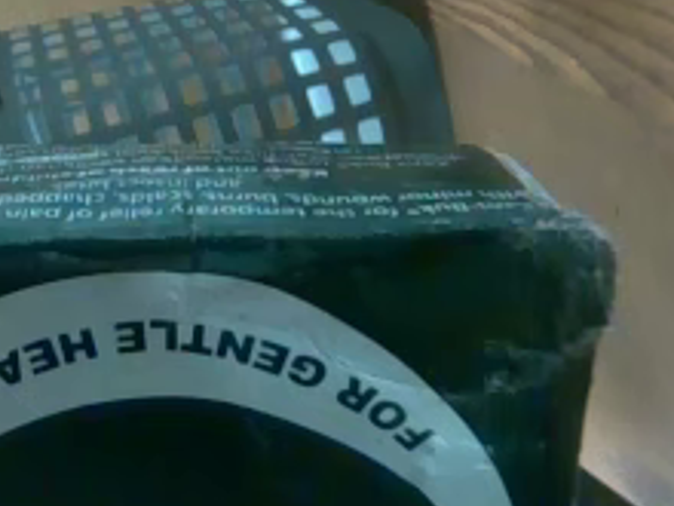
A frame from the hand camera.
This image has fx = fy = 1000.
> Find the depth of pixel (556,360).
2.9 in
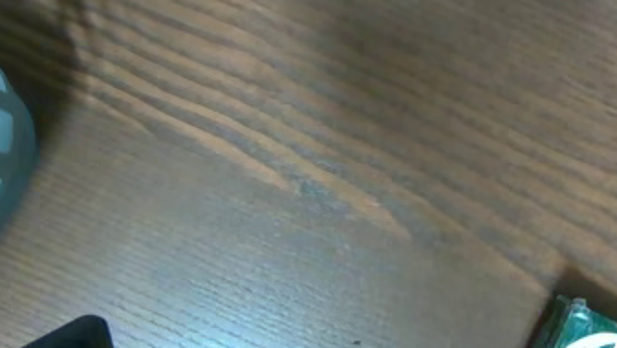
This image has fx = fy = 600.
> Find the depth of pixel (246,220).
11.7 in
